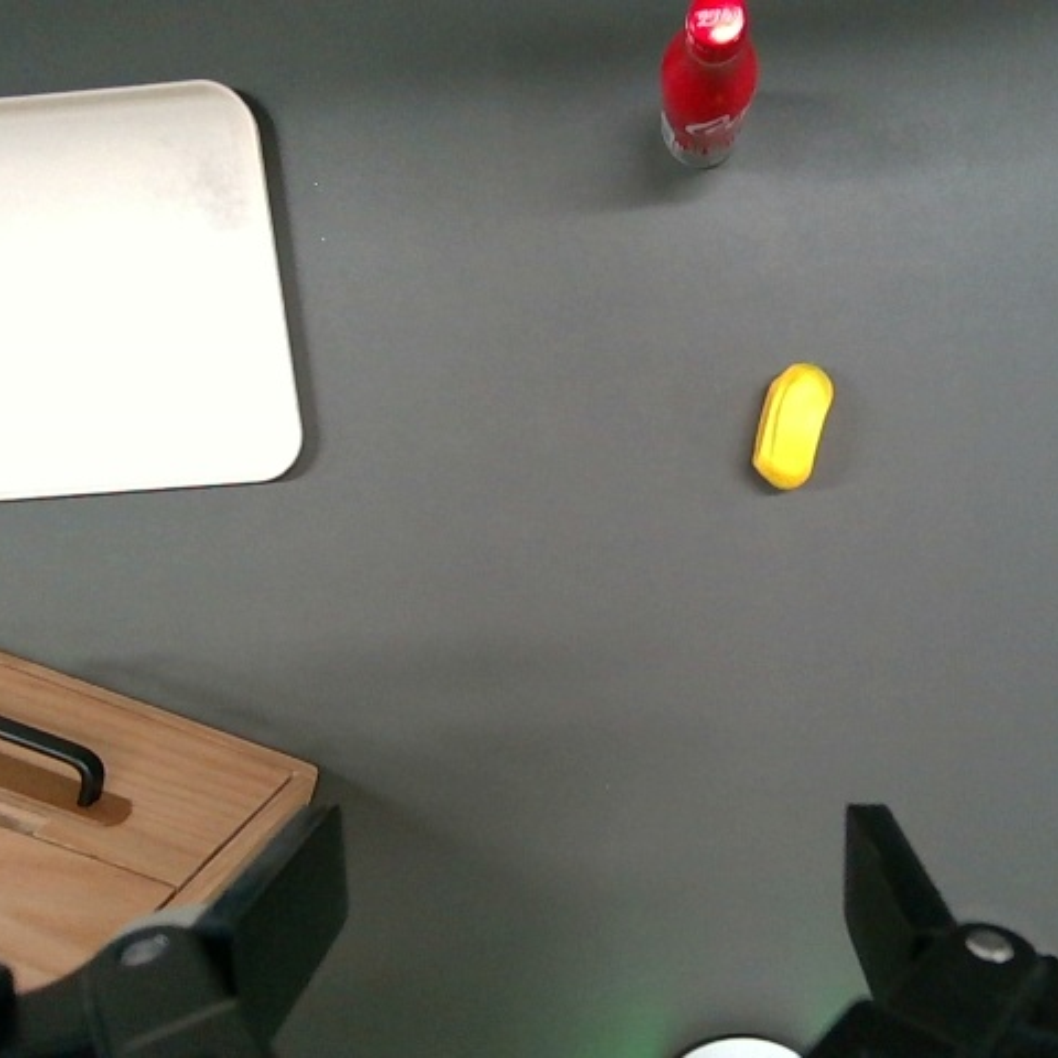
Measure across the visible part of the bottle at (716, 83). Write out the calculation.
Actual span ~ 5.0 cm
Endpoints: (662, 83), (754, 83)
Apparent span = 754 - 662 = 92 px
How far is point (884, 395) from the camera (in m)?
0.59
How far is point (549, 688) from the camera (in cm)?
63.3
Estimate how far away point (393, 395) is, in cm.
59.3
